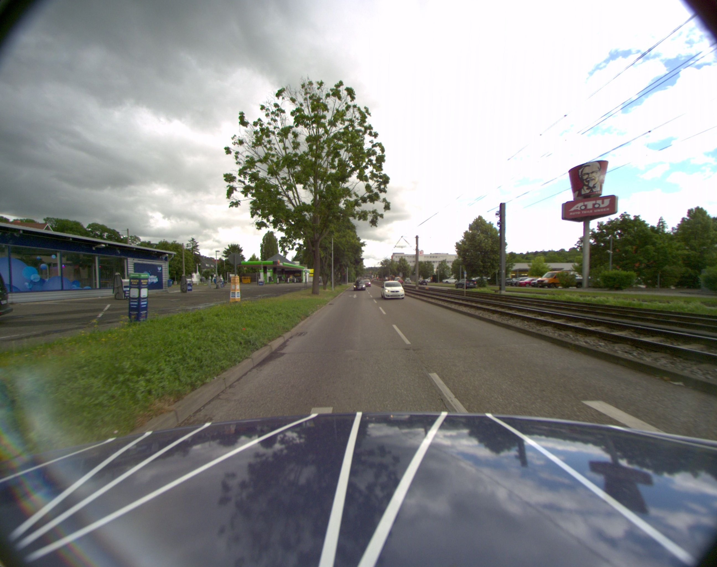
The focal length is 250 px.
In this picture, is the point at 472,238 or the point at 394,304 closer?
the point at 394,304

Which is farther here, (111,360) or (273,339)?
(273,339)

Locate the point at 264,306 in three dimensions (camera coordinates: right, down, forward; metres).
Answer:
(-4.48, 0.96, 11.76)

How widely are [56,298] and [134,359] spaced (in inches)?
723

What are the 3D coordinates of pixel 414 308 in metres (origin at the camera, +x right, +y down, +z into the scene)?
(3.18, 1.30, 14.59)

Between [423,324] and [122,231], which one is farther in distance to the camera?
[122,231]

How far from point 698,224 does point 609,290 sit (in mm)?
18104

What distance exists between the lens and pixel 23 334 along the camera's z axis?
24.0ft

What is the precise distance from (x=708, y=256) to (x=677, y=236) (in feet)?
11.8

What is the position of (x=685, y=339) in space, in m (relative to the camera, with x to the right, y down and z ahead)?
(7.93, 1.28, 6.12)

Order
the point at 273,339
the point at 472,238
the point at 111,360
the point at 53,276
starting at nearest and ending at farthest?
the point at 111,360 → the point at 273,339 → the point at 53,276 → the point at 472,238

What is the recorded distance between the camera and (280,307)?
38.2 feet

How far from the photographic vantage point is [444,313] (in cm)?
1228

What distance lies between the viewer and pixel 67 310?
12.9 meters

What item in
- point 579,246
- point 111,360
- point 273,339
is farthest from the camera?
point 579,246

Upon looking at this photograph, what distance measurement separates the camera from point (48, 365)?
405cm

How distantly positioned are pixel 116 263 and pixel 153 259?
5011mm

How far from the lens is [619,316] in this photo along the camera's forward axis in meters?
10.3

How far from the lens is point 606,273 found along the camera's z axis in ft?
83.2

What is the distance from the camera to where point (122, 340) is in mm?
5278

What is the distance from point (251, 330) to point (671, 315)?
1453 cm

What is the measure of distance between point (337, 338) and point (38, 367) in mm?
5798

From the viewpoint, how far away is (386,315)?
40.9 ft
